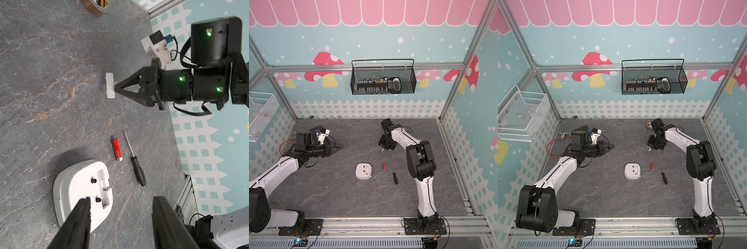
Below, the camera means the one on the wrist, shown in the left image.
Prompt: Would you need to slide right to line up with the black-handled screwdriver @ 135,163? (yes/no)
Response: yes

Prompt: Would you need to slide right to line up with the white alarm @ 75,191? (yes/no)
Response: no

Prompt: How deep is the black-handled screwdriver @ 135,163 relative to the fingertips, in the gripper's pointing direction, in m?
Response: The remaining forward travel before the fingers are even with the black-handled screwdriver @ 135,163 is 0.268 m.

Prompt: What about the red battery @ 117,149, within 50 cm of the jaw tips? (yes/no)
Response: yes

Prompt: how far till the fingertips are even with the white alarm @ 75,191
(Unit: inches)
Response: Ignoring sideways offset, the white alarm @ 75,191 is ahead of the fingertips along the gripper's pointing direction by 4.2 in.

